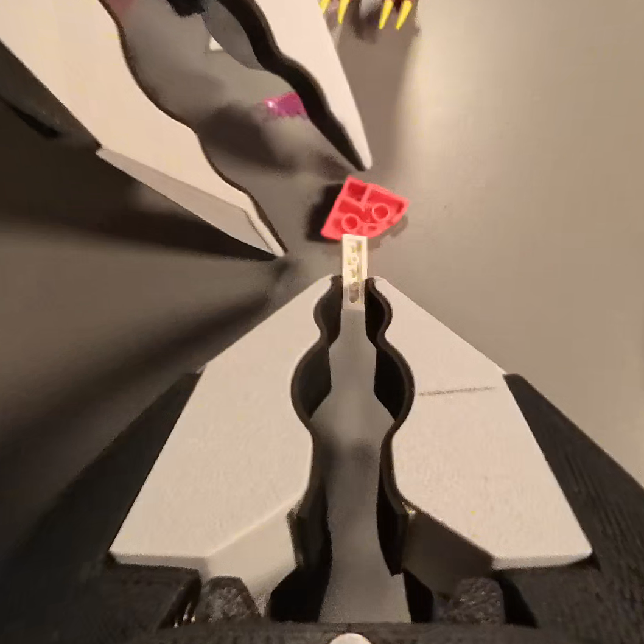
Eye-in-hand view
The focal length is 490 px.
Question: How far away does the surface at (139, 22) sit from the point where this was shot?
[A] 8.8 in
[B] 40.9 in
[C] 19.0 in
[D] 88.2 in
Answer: [A]

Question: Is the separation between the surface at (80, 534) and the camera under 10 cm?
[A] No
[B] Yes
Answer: [B]

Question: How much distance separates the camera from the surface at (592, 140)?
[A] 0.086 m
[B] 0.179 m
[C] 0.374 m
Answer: [B]

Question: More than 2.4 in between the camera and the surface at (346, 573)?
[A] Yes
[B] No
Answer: [A]

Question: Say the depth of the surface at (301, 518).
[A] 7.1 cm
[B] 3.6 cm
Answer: [A]

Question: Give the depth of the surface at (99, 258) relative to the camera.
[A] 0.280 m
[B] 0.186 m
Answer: [B]

